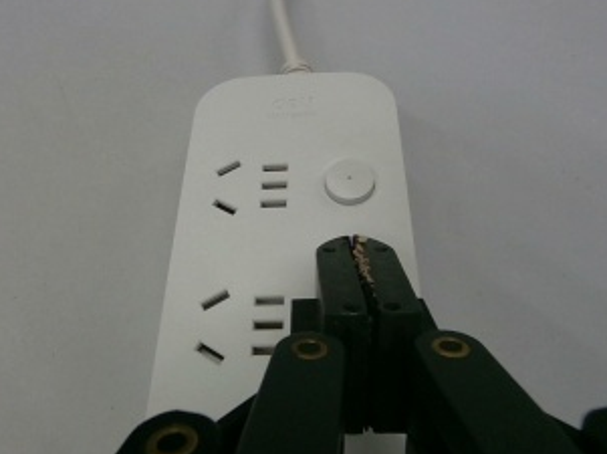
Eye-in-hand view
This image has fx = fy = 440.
What distance is the round button near x=347, y=180 from the camera at? -> Somewhere near 12.3 centimetres.
Estimate the round button near x=347, y=180's real width, not how big it looks in the image. -> I'd estimate 1.4 centimetres.
